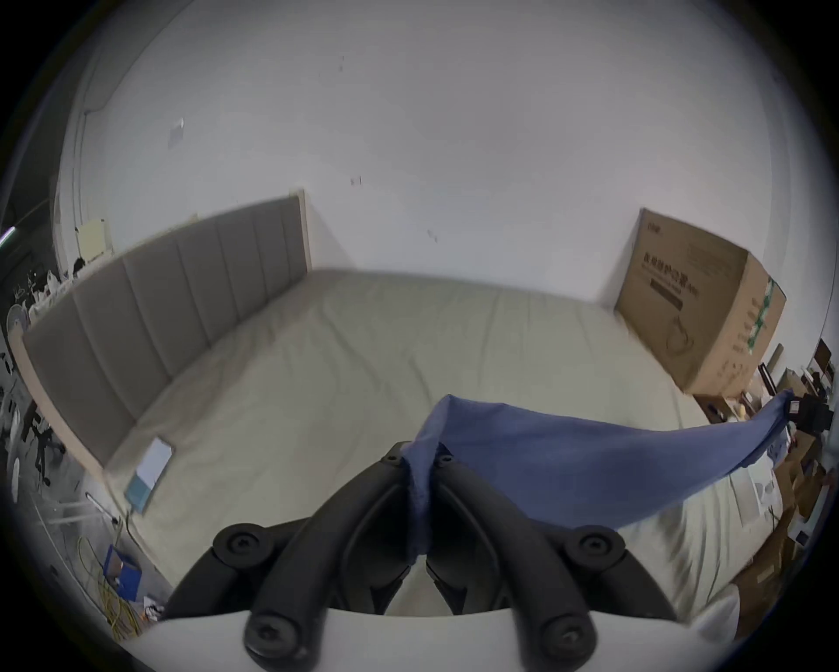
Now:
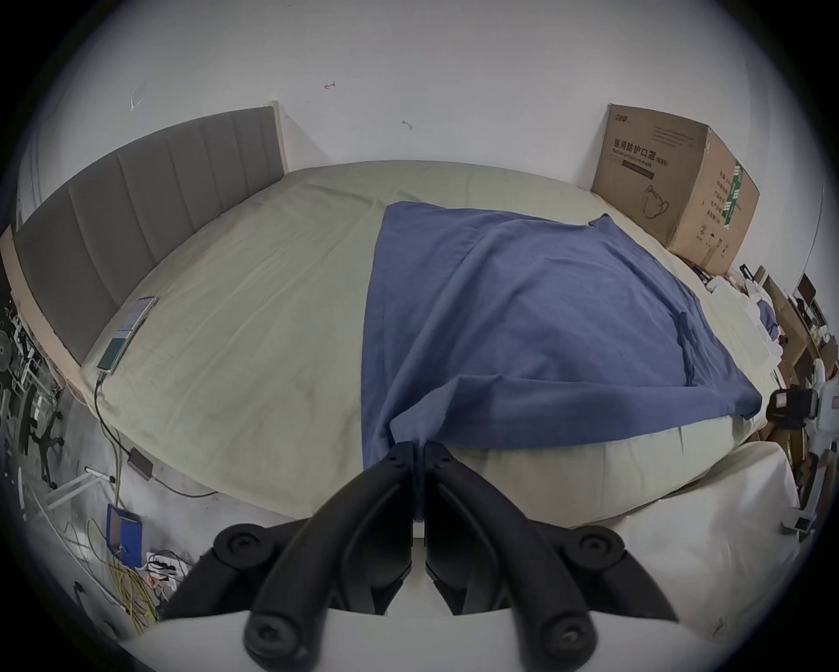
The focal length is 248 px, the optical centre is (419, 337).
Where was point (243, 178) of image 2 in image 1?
[261, 283]
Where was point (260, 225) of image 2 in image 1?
[269, 383]
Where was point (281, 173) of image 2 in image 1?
[304, 271]
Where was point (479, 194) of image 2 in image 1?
[494, 365]
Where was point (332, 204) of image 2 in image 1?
[341, 372]
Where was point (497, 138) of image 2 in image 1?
[523, 255]
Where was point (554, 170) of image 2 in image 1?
[579, 288]
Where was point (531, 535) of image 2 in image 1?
on the gripper
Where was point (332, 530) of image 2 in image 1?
on the gripper
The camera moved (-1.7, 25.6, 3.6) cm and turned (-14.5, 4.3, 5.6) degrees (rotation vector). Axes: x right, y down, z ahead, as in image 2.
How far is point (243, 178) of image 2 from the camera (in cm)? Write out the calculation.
In image 1: (261, 283)
Lens distortion: too large to triangulate
Estimated depth: about 63.1 cm
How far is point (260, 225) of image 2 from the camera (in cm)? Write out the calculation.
In image 1: (269, 383)
Lens distortion: too large to triangulate
Estimated depth: about 43.1 cm
